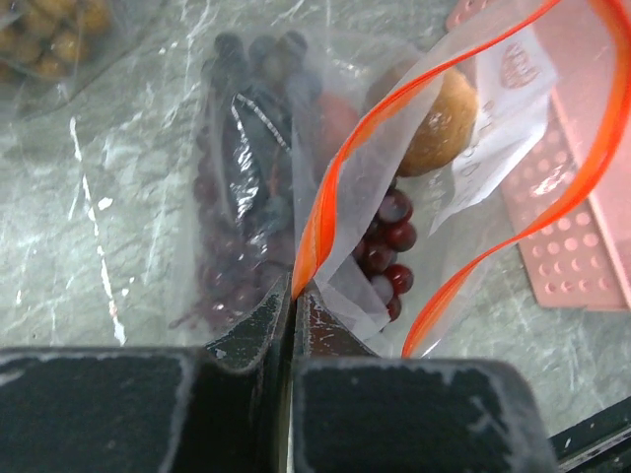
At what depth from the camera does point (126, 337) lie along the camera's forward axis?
0.240 metres

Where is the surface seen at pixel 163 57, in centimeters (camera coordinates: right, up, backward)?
(-11.1, 13.4, -28.2)

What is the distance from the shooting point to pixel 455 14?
33.3 cm

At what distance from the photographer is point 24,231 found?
238 mm

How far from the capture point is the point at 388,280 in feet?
0.872

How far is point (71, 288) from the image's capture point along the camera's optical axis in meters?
0.238

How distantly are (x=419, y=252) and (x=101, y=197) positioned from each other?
0.230 m

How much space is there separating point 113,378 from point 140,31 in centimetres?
31.7

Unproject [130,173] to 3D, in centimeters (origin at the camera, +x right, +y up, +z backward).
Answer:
(-12.4, 4.4, -26.0)

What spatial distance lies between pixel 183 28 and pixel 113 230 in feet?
0.533

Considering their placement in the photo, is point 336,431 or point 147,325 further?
point 147,325

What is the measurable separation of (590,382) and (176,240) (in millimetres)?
343

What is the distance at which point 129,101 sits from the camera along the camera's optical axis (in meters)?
0.269

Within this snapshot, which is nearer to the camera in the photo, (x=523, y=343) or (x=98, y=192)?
(x=98, y=192)

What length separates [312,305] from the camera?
0.389 feet

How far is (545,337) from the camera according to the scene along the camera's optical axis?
0.311 meters

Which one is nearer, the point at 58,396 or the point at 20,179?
the point at 58,396
